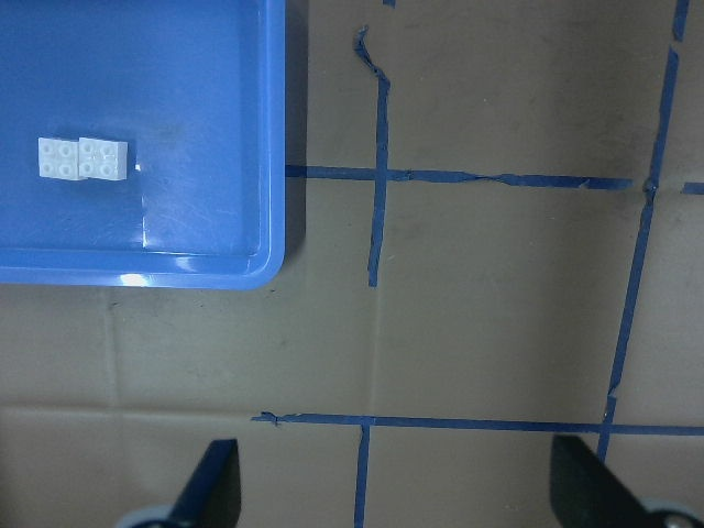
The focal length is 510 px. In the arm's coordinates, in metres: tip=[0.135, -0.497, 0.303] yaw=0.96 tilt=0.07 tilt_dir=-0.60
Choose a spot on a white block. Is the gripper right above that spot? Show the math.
White block: at (101, 158)
Going straight down, the gripper lands at: (367, 265)
Error right in the picture ~ -0.217 m
Error up in the picture ~ 0.099 m
Picture right, in the arm's axes = (cos(yaw), sin(yaw)) = (cos(0.96), sin(0.96)) = (0.574, 0.819)
Picture up, in the arm's axes = (-sin(yaw), cos(yaw)) = (-0.819, 0.574)
Move = error right * picture right + error up * picture up = -0.217 * (0.574, 0.819) + 0.099 * (-0.819, 0.574) = (-0.206, -0.121) m
Target = tip + move = (0.135, -0.497) + (-0.206, -0.121) = (-0.071, -0.618) m
Length of the move = sqrt((-0.206)**2 + (-0.121)**2) = 0.239 m
Lined up (within 0.02 m)? 0.239 >= 0.02, so no
